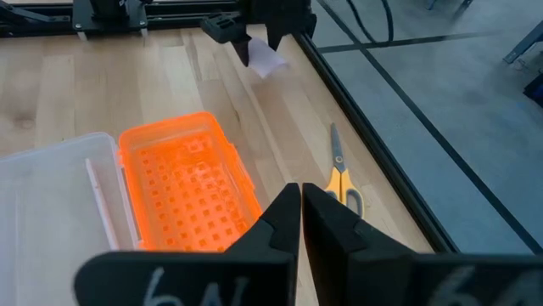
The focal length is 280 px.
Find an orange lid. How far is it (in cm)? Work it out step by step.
Location: (195, 203)
Edge pixels: (131, 198), (246, 174)
Size in the image = √((246 − 131)² + (198 − 174)²) = 117 px
Physical size ≈ 14.4 cm
Depth = focal length × physical size ÷ size in the image = 280 × 14.4 ÷ 117 = 34.5 cm
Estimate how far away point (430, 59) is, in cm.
252.1
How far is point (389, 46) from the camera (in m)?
2.536
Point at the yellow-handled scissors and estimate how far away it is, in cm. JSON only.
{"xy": [340, 189], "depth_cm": 40.8}
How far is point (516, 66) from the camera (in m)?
2.677
